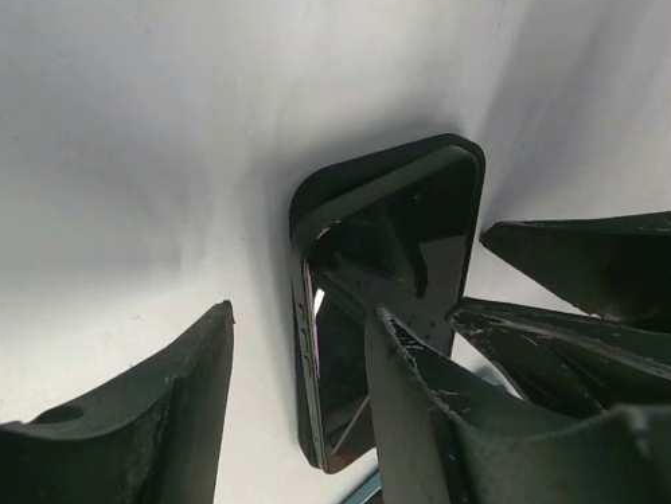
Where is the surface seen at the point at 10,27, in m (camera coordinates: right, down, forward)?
(-0.067, -0.046, 0.104)

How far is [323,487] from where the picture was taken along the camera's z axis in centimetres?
27.4

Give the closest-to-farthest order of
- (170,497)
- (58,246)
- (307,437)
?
1. (170,497)
2. (58,246)
3. (307,437)

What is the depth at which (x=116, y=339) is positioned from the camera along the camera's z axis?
0.157 meters

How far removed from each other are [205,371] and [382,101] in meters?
0.103

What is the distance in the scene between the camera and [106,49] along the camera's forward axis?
116mm

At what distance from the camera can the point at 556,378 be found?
189 millimetres

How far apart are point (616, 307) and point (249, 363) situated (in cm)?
15.5

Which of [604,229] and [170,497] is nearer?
[170,497]

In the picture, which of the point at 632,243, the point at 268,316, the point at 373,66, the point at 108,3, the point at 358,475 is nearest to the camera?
the point at 108,3

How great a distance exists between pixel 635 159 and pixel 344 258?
0.186 m

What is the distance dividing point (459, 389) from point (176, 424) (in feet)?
0.152

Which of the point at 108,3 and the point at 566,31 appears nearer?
the point at 108,3

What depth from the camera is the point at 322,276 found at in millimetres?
168

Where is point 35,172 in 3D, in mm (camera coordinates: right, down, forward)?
(-72, -19, 121)

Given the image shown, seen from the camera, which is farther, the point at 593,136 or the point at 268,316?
the point at 593,136

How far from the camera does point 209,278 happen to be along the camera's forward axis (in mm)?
165

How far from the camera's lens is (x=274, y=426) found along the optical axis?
0.733ft

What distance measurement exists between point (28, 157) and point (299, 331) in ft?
0.338

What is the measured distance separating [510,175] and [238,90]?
130mm

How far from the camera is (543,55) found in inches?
7.78

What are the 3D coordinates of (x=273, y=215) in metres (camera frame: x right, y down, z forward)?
(-0.020, -0.011, 0.167)

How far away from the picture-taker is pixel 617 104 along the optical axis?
240 millimetres
